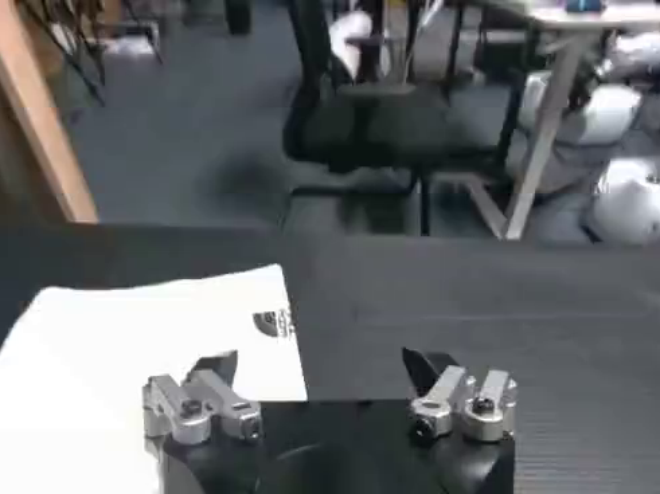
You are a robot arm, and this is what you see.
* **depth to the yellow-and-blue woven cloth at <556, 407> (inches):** no yellow-and-blue woven cloth in view
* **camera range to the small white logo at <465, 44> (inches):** no small white logo in this image
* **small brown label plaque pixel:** small brown label plaque not visible
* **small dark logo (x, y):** <269, 324>
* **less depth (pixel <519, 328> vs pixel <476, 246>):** pixel <519, 328>
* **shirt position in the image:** <139, 342>
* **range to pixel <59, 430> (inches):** 9
